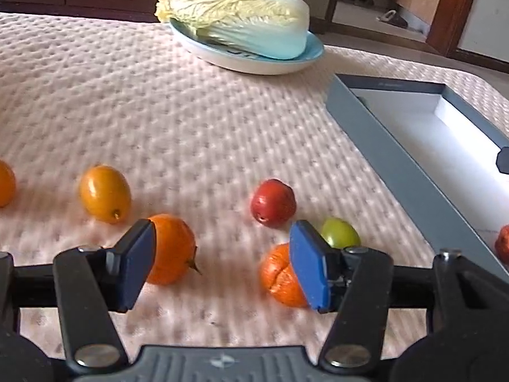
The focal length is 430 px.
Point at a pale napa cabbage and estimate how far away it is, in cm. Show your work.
Location: (258, 21)
Edges: (157, 6), (307, 30)
Apparent size = √((307 - 157)² + (30 - 6)²) = 152 px
Real size ≈ 19.4 cm
Distance = focal length × real size / apparent size = 430 × 19.4 / 152 = 54.9 cm
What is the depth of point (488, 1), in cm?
239.2
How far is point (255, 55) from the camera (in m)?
0.54
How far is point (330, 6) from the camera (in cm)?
230.4
